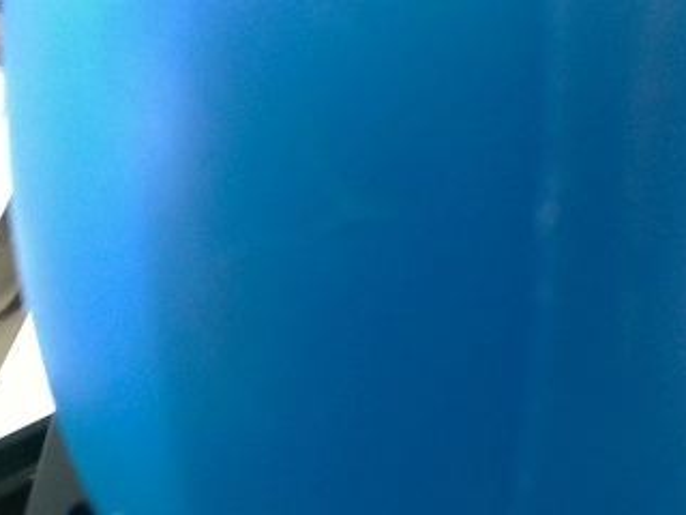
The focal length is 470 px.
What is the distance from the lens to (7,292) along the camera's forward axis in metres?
0.325

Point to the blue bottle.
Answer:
(386, 258)

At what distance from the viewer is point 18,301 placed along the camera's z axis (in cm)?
32.8

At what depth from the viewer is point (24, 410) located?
0.165 meters

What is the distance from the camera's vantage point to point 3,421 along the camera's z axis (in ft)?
0.534
